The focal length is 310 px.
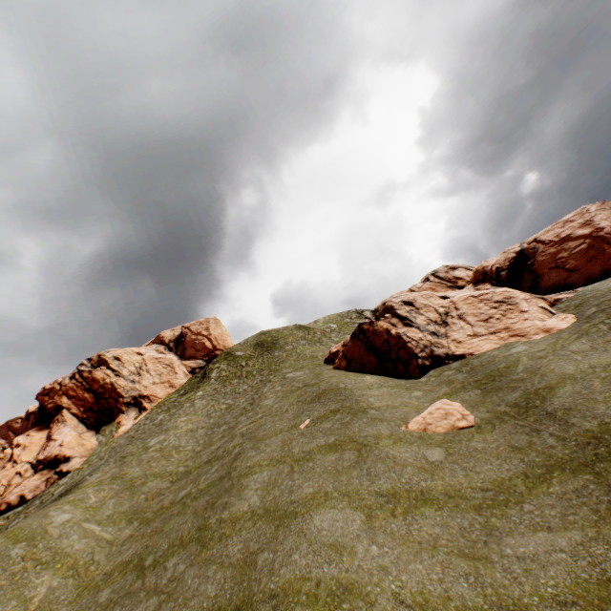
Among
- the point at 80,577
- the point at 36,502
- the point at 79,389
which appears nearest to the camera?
the point at 80,577

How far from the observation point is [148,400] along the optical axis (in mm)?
40406

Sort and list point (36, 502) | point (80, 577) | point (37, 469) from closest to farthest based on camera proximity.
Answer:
1. point (80, 577)
2. point (36, 502)
3. point (37, 469)

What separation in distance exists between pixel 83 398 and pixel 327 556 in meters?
42.7

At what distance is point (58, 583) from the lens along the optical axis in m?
12.5

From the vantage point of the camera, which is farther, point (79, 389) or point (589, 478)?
point (79, 389)

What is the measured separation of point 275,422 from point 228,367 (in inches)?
837

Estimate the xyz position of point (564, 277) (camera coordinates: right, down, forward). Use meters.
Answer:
(17.75, -1.93, 20.92)

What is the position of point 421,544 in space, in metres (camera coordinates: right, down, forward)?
(3.11, 6.40, 8.18)

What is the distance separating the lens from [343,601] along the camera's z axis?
7062mm

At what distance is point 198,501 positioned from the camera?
14438mm

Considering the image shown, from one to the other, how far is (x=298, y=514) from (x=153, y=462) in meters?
16.3

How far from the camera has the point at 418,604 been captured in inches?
267

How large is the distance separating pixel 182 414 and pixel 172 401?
7.44 meters

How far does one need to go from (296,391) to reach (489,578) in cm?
1775

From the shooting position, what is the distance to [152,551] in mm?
12508

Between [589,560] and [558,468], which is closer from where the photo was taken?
[589,560]

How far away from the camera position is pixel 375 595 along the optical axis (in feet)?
23.2

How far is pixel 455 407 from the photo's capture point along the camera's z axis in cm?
1415

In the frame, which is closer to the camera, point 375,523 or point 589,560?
point 589,560

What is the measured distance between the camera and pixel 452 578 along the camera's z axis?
7.14 meters

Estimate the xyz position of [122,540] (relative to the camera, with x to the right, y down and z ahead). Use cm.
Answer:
(-879, 1131, 1469)

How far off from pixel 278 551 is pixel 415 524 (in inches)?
163
